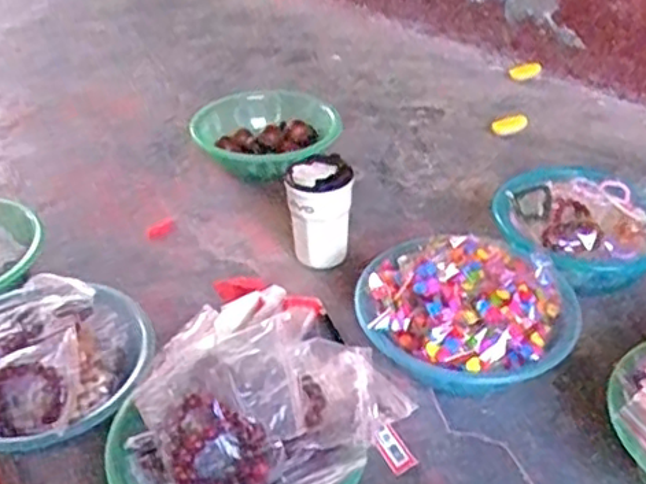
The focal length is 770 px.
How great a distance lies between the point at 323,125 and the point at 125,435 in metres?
0.679

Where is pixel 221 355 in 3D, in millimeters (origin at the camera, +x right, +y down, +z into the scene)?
(-99, 111, 746)

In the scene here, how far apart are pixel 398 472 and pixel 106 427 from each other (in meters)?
0.296

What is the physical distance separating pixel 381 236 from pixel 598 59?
638 mm

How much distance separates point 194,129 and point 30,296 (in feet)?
1.457

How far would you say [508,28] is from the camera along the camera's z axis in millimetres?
1564

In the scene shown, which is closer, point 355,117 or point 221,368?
point 221,368

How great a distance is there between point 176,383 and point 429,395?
0.278m

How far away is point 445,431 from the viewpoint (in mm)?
801

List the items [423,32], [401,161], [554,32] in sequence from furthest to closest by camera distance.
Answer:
[423,32] > [554,32] > [401,161]

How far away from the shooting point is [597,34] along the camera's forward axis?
4.695ft

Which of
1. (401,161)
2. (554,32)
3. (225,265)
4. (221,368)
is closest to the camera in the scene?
(221,368)

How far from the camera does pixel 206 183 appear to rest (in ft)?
4.270

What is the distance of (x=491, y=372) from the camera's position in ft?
2.590

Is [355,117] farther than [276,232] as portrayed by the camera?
Yes

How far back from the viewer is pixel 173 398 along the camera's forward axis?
0.698 metres

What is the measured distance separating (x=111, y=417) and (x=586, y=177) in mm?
701

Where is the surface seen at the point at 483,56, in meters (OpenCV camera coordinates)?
(0.327, -0.377, 1.568)

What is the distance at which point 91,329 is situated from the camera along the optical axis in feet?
2.828

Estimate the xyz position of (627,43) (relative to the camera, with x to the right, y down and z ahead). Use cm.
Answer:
(55.0, -35.9, 139.6)

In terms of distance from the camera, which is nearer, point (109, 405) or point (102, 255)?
point (109, 405)

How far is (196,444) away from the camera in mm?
674

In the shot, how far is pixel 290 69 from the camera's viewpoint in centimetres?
160.8
